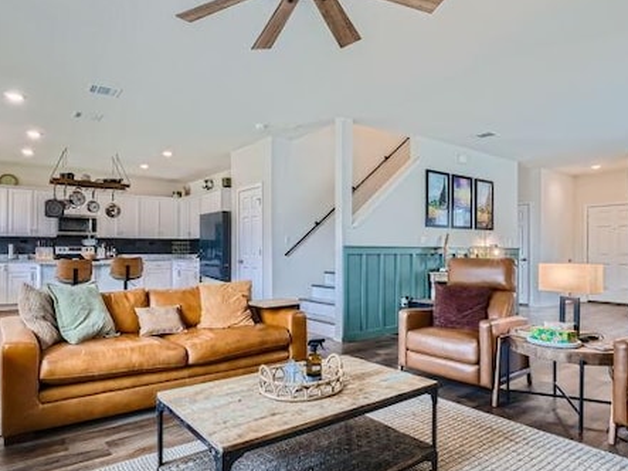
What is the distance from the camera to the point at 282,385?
6.71ft

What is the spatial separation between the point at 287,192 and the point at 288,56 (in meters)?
2.93

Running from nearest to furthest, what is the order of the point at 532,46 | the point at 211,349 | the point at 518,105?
the point at 211,349, the point at 532,46, the point at 518,105

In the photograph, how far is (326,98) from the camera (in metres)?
4.68

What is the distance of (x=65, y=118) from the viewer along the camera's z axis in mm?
4992

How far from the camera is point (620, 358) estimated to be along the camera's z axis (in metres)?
2.66

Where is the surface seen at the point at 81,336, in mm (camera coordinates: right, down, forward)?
(-1632, 710, 2783)

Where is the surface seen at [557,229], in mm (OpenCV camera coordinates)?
(5075, -125, 9712)

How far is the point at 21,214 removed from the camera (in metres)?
7.38

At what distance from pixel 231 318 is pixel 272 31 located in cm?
221

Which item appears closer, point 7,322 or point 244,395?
point 244,395

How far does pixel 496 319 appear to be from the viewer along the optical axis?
3.46 m

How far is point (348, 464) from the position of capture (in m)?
2.05

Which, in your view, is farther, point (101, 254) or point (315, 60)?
point (101, 254)

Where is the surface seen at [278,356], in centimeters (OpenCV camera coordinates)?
(-31, 102, 353)

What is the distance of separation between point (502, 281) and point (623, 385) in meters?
1.36

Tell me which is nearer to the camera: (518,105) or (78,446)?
(78,446)

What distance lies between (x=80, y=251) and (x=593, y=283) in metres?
7.99

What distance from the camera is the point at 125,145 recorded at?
6.44m

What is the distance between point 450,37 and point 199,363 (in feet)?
10.1

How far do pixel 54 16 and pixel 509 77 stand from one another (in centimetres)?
395

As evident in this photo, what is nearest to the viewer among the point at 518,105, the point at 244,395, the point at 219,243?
the point at 244,395

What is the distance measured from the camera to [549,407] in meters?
3.27
